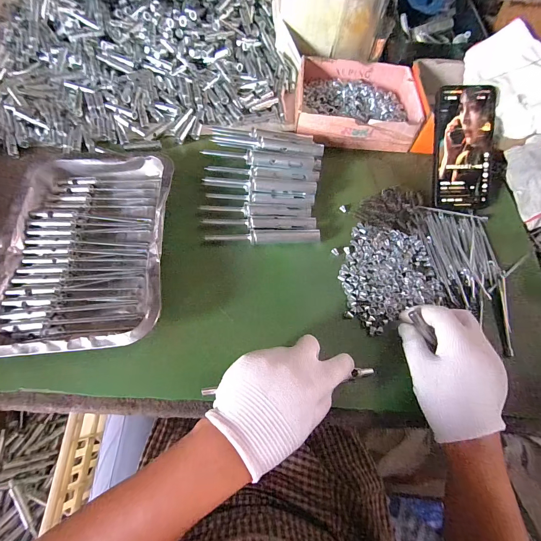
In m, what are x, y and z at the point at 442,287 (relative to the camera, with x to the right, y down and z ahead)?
(0.207, 0.020, 0.350)

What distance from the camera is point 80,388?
0.30 meters

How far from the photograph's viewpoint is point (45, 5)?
1.543 feet

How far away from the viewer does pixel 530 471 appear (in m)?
0.44

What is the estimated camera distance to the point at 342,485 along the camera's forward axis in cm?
36.4

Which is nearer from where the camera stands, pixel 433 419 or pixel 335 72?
pixel 433 419

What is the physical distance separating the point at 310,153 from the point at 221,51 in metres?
0.27

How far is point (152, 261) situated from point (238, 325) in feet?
0.38

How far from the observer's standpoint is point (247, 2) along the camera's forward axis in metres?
0.51

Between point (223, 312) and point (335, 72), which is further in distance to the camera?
point (335, 72)

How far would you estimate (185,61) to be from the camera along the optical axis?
1.562ft

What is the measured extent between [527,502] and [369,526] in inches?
11.08

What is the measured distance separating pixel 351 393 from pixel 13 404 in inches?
13.50

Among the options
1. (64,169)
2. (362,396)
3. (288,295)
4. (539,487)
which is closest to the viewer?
(362,396)

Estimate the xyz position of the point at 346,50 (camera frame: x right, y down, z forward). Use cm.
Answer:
(11.9, -34.7, 46.0)

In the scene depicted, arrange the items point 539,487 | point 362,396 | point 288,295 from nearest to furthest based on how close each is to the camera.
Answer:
point 362,396, point 288,295, point 539,487

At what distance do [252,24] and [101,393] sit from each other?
0.61 m

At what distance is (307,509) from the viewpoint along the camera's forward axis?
359 mm

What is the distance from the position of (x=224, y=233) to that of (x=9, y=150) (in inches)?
13.40

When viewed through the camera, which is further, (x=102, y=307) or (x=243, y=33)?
(x=243, y=33)

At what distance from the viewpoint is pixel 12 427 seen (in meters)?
0.67

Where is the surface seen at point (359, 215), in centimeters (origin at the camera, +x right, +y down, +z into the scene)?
(11.9, -7.3, 39.0)

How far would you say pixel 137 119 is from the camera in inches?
17.03
